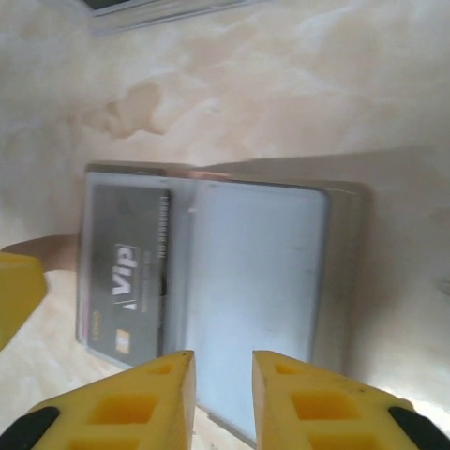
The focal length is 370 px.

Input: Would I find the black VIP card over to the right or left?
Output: left
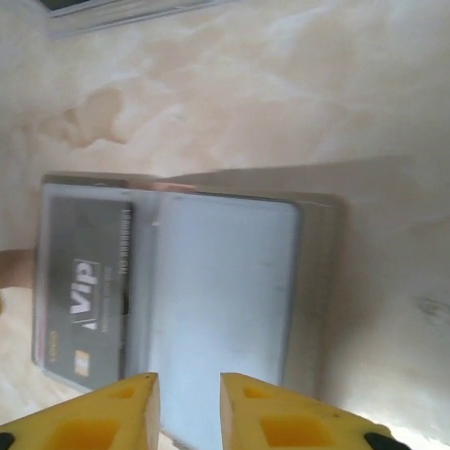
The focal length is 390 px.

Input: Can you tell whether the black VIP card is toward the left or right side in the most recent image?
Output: left
